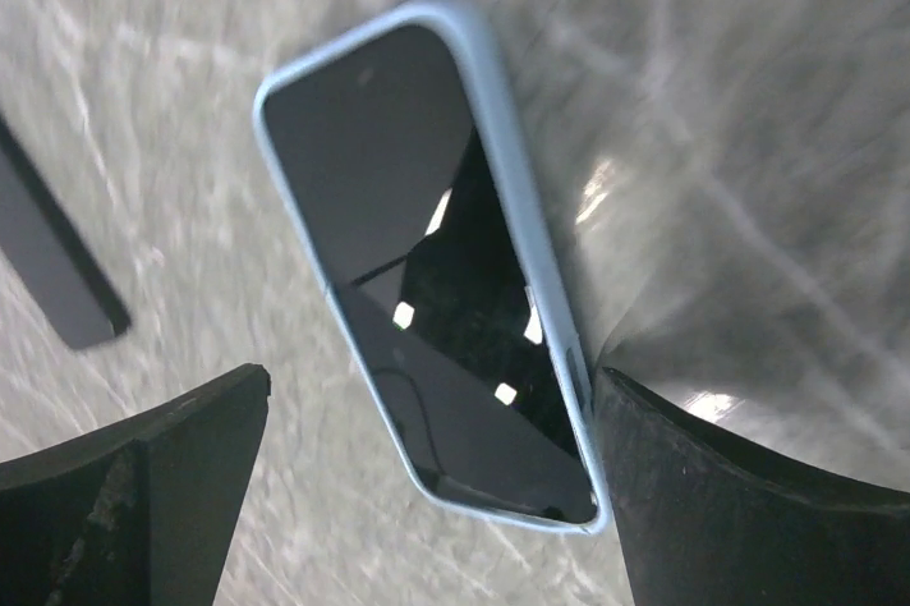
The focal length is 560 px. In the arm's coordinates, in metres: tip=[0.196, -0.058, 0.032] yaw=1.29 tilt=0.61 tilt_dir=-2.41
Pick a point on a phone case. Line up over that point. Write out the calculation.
Phone case: pixel (485, 96)
Going straight down, the gripper lands at: (453, 346)
Gap right in the image ≈ 0.006 m
Gap up in the image ≈ 0.069 m
Image right, in the arm's axes = (cos(yaw), sin(yaw)) = (cos(1.29), sin(1.29)) = (0.277, 0.961)
Image up, in the arm's axes = (-sin(yaw), cos(yaw)) = (-0.961, 0.277)
Move = gap right · image right + gap up · image up = 0.006 · (0.277, 0.961) + 0.069 · (-0.961, 0.277) = (-0.065, 0.025) m
Goal = tip + move = (0.196, -0.058) + (-0.065, 0.025) = (0.131, -0.033) m
Distance to move = √((-0.065)² + 0.025²) = 0.070 m
Lined up to begin with (within 0.02 m)? 0.070 ≥ 0.02, so no
